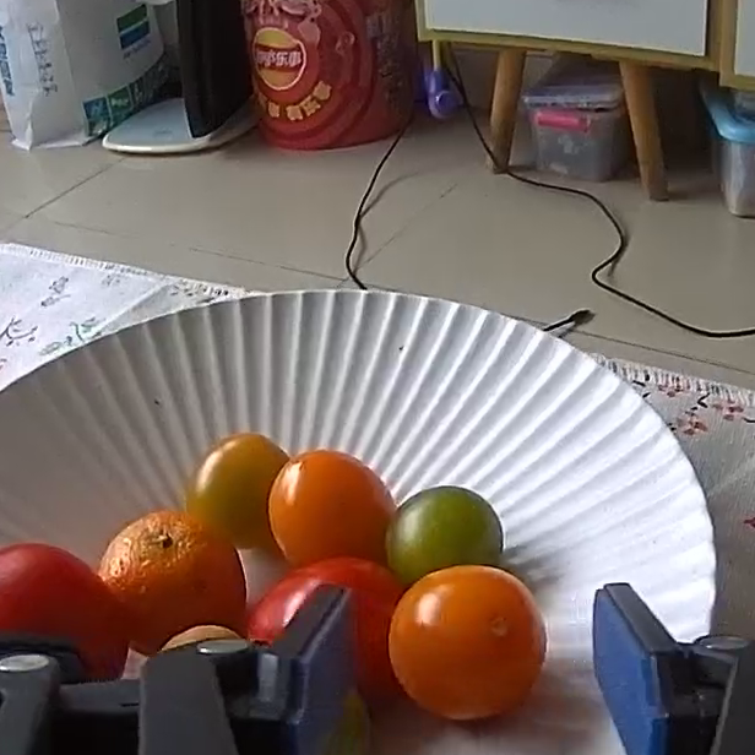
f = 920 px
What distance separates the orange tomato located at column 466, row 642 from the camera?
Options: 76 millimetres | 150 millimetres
150 millimetres
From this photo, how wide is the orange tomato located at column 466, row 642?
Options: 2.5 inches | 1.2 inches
1.2 inches
